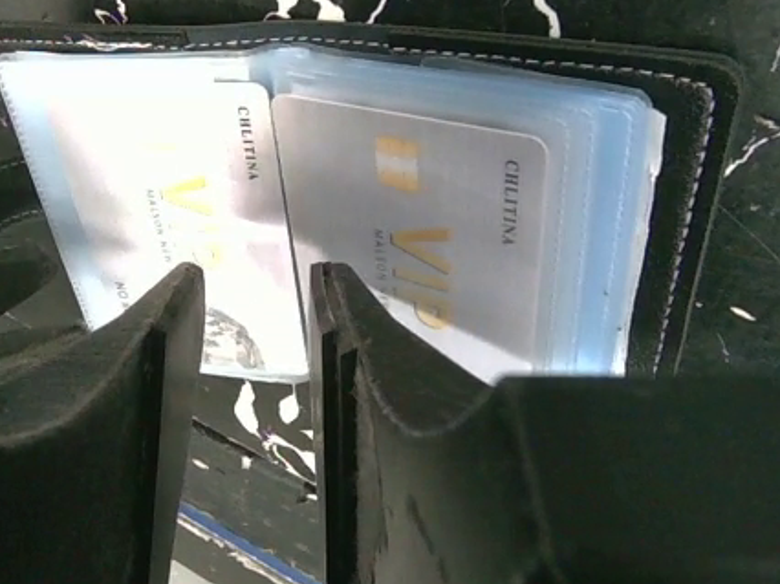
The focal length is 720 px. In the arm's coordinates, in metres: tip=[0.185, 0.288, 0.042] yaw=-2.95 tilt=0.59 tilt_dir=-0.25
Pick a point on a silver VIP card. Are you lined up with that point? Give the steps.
Silver VIP card: at (425, 204)
Going straight down, the gripper lands at: (293, 233)
Error right in the image ≈ 0.029 m
Error up in the image ≈ 0.021 m
Image right, in the arm's axes = (cos(yaw), sin(yaw)) = (cos(-2.95), sin(-2.95)) = (-0.982, -0.190)
Image up, in the arm's axes = (-sin(yaw), cos(yaw)) = (0.190, -0.982)
Move = error right × image right + error up × image up = 0.029 × (-0.982, -0.190) + 0.021 × (0.190, -0.982) = (-0.024, -0.026) m
Target = tip + move = (0.185, 0.288) + (-0.024, -0.026) = (0.161, 0.262) m
Distance to move = √((-0.024)² + (-0.026)²) = 0.035 m
Lined up (within 0.02 m)? 0.035 ≥ 0.02, so no
